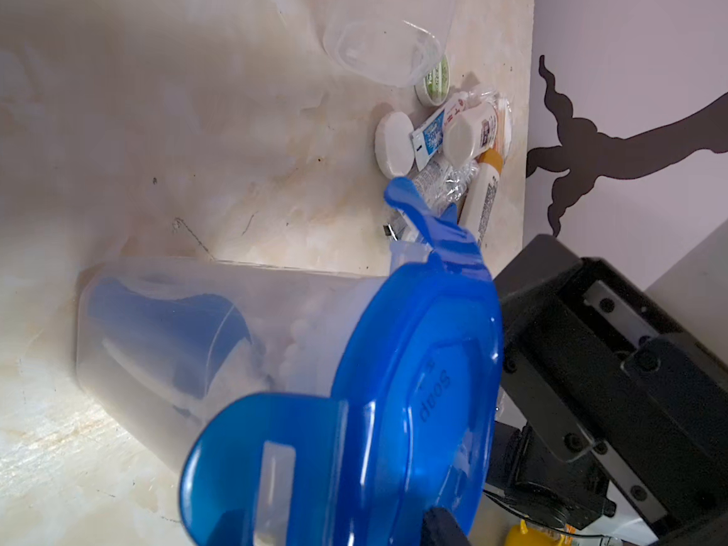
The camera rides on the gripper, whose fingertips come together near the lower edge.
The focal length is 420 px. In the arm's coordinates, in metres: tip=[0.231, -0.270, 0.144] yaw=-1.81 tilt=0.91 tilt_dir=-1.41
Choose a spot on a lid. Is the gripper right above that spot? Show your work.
Lid: pixel (311, 482)
Where the gripper would land: (331, 535)
Gap right in the image ≈ -0.020 m
Gap up in the image ≈ 0.025 m
Image right, in the arm's axes = (cos(yaw), sin(yaw)) = (cos(-1.81), sin(-1.81)) = (-0.237, -0.972)
Image up, in the arm's axes = (-sin(yaw), cos(yaw)) = (0.972, -0.237)
Move = gap right * image right + gap up * image up = -0.020 * (-0.237, -0.972) + 0.025 * (0.972, -0.237) = (0.029, 0.014) m
New position = tip + move = (0.231, -0.270) + (0.029, 0.014) = (0.260, -0.256) m
Distance to move = sqrt(0.029^2 + 0.014^2) = 0.032 m
Lined up (within 0.02 m)? 0.032 >= 0.02, so no
